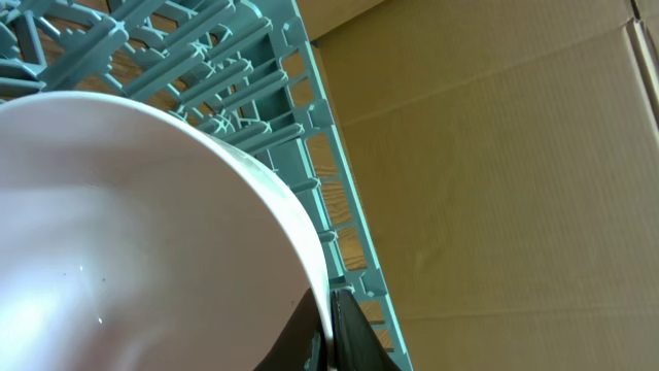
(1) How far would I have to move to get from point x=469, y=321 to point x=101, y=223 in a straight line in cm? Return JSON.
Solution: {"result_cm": 58.8}
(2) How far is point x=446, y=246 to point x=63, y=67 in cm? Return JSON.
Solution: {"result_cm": 55.6}
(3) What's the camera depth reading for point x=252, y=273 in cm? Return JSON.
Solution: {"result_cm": 13.7}
